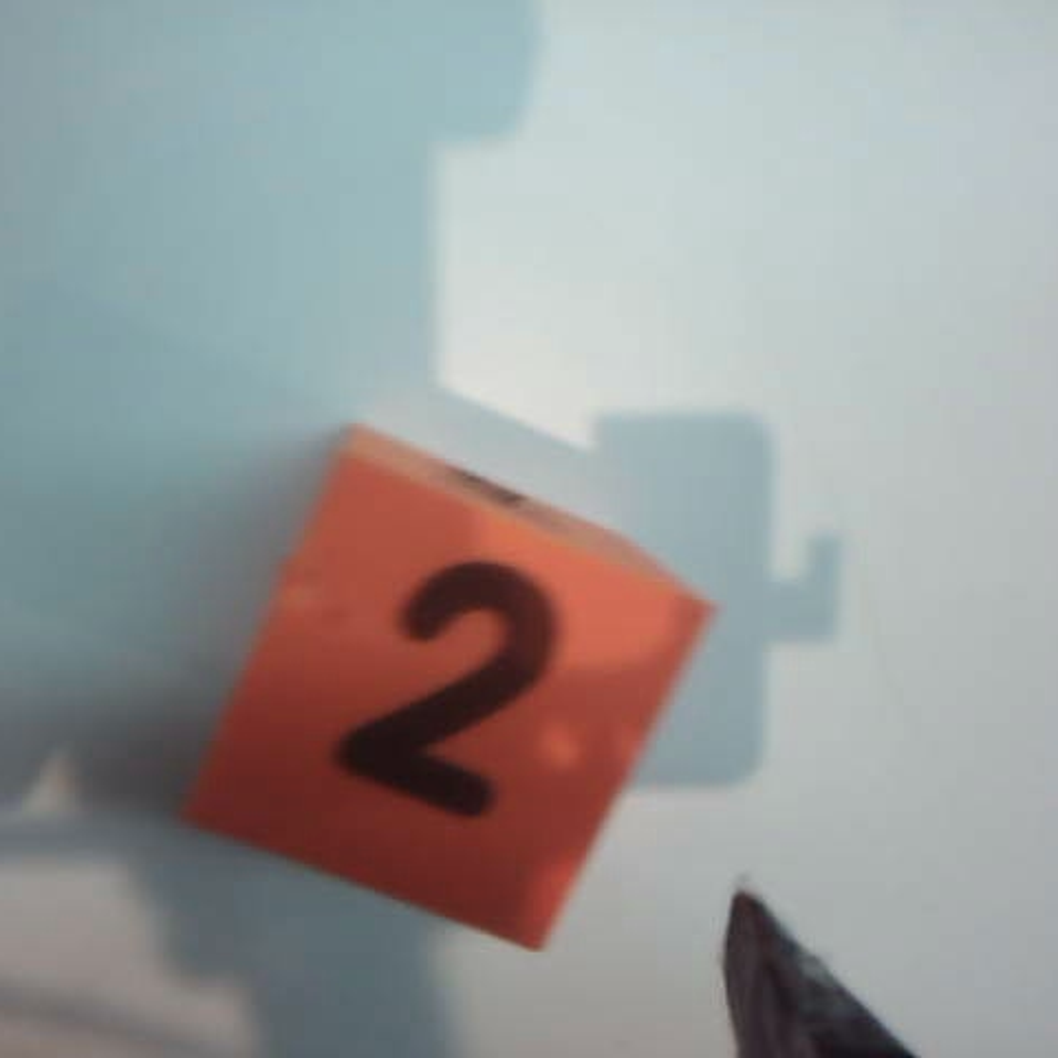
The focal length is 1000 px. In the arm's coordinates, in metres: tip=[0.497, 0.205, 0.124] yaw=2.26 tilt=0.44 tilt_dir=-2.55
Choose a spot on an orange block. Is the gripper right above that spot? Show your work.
Orange block: at (466, 662)
Where the gripper would land: (343, 796)
Gap right in the picture ≈ 0.015 m
Gap up in the picture ≈ 0.018 m
Picture right, in the arm's axes = (cos(yaw), sin(yaw)) = (cos(2.26), sin(2.26)) = (-0.636, 0.772)
Picture up, in the arm's axes = (-sin(yaw), cos(yaw)) = (-0.772, -0.636)
Move = gap right × picture right + gap up × picture up = 0.015 × (-0.636, 0.772) + 0.018 × (-0.772, -0.636) = (-0.023, 0.000) m
Target = tip + move = (0.497, 0.205) + (-0.023, 0.000) = (0.474, 0.205) m
Length of the move = √((-0.023)² + 0.000²) = 0.023 m
Lined up (within 0.02 m)? 0.023 ≥ 0.02, so no
